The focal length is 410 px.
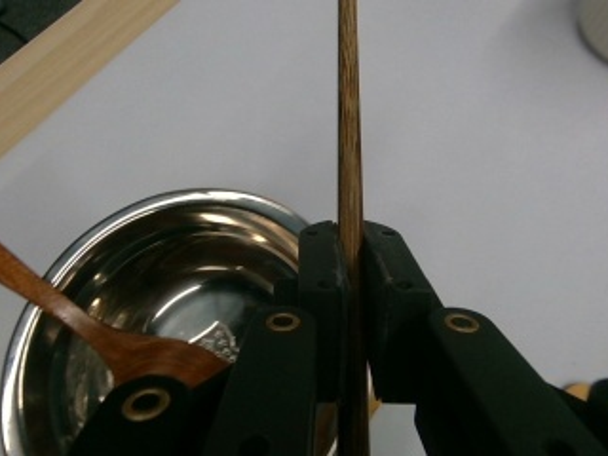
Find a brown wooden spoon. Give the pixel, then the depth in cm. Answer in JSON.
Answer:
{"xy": [50, 304], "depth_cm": 15.9}

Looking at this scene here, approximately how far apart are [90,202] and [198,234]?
92 millimetres

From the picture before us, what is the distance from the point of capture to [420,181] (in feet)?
0.764

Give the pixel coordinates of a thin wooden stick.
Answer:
[346, 114]

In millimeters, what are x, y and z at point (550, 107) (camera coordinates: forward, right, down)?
(248, 150, -74)

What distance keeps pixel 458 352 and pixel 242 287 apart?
0.497ft

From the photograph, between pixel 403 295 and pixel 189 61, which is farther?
pixel 189 61

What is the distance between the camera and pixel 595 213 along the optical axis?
22.1 cm

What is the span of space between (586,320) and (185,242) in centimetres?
19.8

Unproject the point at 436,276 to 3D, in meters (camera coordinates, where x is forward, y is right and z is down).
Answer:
(0.212, 0.068, 0.025)

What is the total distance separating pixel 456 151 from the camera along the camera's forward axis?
0.784ft

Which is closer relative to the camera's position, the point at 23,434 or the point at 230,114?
the point at 23,434

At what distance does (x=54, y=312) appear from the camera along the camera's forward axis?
0.159 m

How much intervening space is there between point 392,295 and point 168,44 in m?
0.270

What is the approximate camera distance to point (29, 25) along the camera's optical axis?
1293 mm

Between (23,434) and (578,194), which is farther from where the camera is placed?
(578,194)

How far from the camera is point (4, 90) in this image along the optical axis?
300 mm

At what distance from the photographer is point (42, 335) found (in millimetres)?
162

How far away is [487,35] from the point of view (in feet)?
0.890
